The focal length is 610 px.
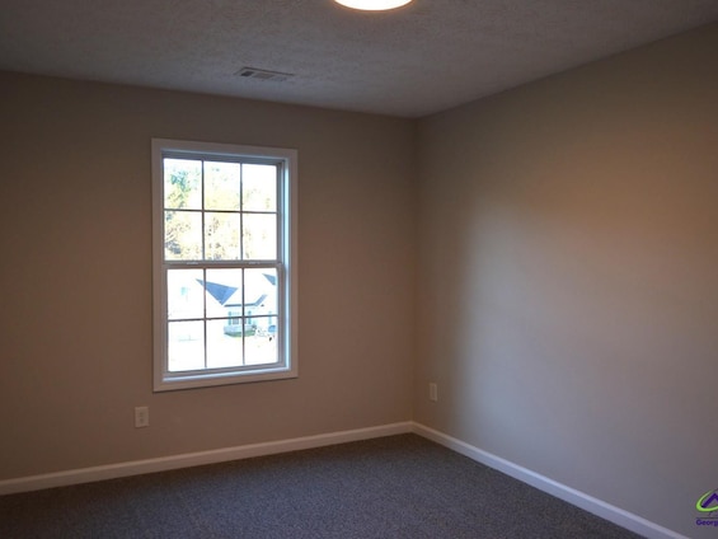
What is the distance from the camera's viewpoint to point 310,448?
4.35 m

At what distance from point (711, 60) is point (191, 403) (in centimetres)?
343

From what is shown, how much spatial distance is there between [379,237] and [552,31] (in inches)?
83.1

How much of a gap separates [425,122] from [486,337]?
170 centimetres

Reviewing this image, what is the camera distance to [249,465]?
399cm

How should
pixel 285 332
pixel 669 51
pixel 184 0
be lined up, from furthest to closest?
pixel 285 332
pixel 669 51
pixel 184 0

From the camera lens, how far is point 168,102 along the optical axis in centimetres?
386

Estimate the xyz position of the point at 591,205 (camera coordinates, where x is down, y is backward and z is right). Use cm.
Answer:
(-35, -335, 126)

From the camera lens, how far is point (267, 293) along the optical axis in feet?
14.1

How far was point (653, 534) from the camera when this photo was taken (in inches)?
118

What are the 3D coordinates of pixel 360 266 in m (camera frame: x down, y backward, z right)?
(-0.02, -4.56, 0.01)

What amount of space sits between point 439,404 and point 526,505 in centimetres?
121

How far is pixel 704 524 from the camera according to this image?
280cm

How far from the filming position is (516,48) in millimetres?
3092

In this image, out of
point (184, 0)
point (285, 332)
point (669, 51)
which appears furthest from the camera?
point (285, 332)

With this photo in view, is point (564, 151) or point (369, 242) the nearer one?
point (564, 151)

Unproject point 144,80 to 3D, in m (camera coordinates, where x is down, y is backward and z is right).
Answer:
(-1.13, -3.65, -1.29)

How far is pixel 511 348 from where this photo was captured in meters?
3.89

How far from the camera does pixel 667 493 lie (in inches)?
117

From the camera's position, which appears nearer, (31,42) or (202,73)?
(31,42)

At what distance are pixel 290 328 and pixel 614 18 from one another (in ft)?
8.90

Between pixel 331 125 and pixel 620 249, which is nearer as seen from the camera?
pixel 620 249

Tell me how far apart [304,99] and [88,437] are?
2.55m
